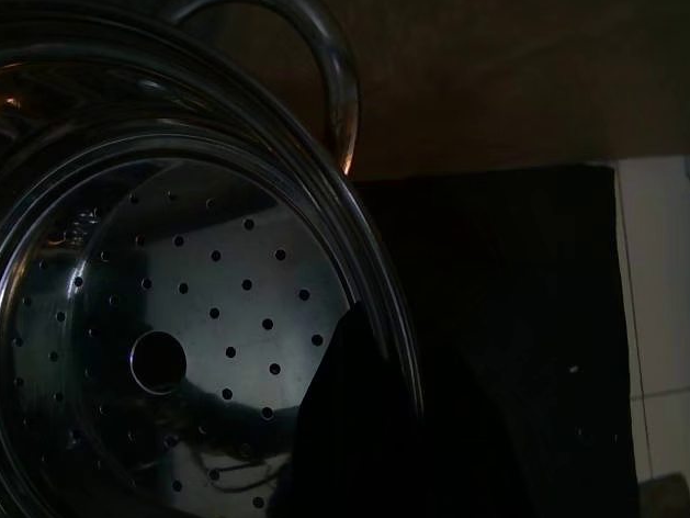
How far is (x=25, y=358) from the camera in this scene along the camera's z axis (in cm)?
17.6

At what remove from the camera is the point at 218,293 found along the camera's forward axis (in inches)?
6.39

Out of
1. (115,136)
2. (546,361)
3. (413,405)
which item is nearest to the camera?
(413,405)

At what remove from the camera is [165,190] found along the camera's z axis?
0.163 m

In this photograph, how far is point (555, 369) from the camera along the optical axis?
22.61 inches

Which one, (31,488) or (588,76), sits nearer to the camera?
(31,488)

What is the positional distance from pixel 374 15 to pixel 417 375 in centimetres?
20.3

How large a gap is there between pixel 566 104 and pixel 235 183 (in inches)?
12.32

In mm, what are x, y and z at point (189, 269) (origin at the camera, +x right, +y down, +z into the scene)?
(-59, 4, 167)

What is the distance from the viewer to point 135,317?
0.174m

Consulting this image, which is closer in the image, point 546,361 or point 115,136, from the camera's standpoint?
point 115,136

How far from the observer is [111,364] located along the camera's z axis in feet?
0.579

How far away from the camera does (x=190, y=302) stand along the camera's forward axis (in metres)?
0.166

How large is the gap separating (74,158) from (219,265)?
0.063 m

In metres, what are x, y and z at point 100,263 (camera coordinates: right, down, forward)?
(-0.098, 0.002, 0.178)

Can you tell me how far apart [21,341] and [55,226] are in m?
0.049

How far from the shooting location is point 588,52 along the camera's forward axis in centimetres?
27.3

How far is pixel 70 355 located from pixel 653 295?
68.3 cm

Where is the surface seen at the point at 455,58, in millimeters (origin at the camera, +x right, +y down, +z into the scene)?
(68, -123, 270)

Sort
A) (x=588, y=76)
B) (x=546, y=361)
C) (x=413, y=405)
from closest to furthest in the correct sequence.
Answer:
1. (x=413, y=405)
2. (x=588, y=76)
3. (x=546, y=361)

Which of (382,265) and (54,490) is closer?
(382,265)

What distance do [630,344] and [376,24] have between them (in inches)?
22.61

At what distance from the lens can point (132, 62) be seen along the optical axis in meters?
0.106
